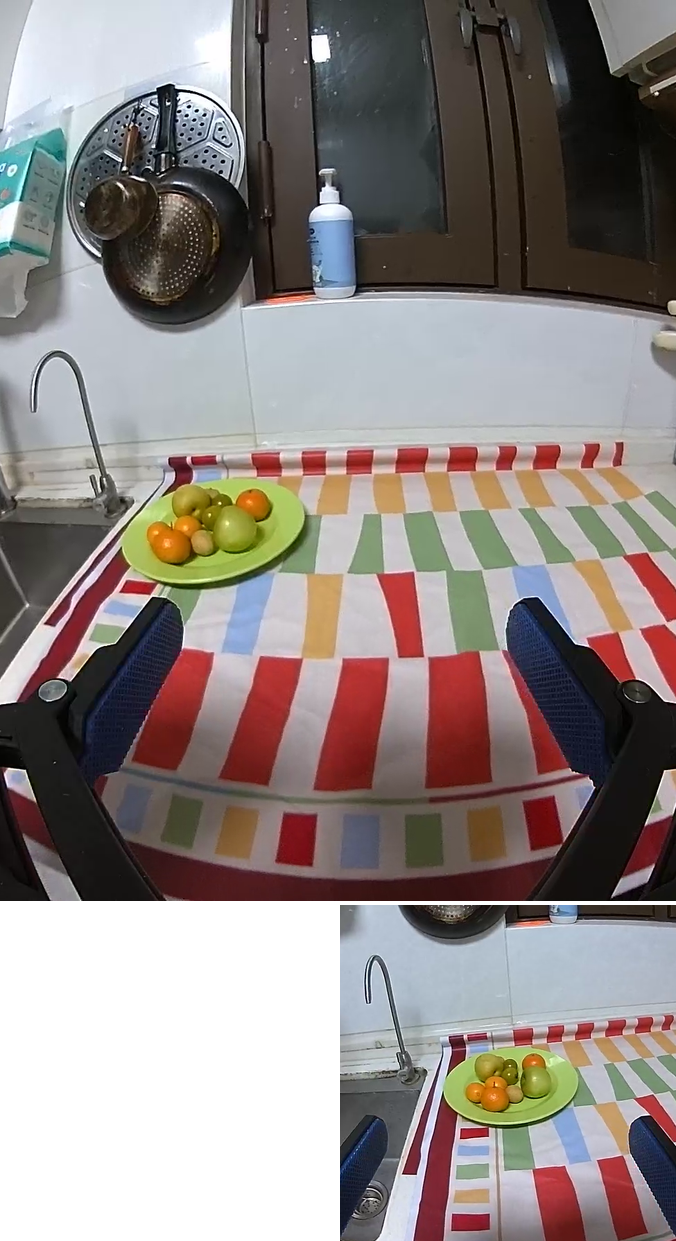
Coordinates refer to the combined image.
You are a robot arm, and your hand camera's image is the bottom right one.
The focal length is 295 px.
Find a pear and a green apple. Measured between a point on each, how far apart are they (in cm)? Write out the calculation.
Pear: pixel (489, 1064), depth ~ 48.6 cm
Green apple: pixel (536, 1080), depth ~ 43.6 cm
Gap in the image plane ~ 7.6 cm
Depth gap = 48.6 - 43.6 = 5.0 cm
Straight-line distance = sqrt(gap in the image plane**2 + depth gap**2) = sqrt(7.6**2 + 5.0**2) = 9.1 cm
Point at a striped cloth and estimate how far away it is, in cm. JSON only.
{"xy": [558, 1187], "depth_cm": 29.8}
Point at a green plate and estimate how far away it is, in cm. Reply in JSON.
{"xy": [558, 1092], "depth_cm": 45.0}
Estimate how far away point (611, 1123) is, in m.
0.386
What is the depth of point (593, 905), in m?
0.607
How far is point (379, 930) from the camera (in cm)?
53.3
